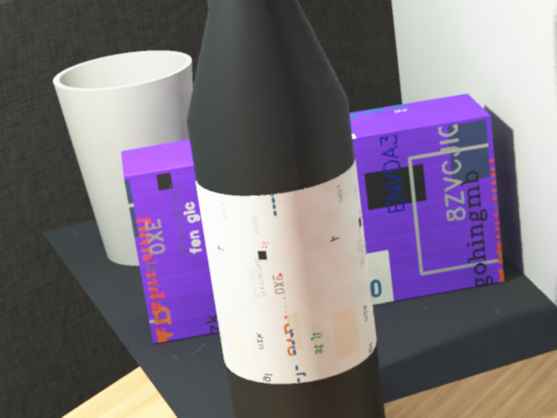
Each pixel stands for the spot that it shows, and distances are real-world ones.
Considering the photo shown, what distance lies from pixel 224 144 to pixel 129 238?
27.1 centimetres

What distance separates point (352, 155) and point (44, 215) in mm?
518

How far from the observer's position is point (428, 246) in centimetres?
67.2

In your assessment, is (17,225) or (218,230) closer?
(218,230)

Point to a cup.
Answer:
(122, 127)

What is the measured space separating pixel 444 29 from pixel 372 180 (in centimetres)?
12.5

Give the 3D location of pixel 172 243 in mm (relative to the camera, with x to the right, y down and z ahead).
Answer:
(-49, 16, 654)

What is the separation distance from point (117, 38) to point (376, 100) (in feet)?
1.172

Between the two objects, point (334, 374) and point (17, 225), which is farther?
point (17, 225)

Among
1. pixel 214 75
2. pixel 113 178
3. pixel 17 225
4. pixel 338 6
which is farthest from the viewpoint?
pixel 338 6

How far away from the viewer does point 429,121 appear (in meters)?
0.656

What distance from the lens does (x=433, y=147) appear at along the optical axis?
0.656m

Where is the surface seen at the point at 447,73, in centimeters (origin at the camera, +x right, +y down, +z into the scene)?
(9.0, -7.2, 75.2)

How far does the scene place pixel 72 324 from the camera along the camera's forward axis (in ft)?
3.398

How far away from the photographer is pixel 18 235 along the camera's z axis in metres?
0.984

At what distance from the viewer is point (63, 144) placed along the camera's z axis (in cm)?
100.8

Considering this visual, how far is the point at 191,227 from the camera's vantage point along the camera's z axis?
0.653 m

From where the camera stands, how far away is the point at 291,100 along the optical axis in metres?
0.495
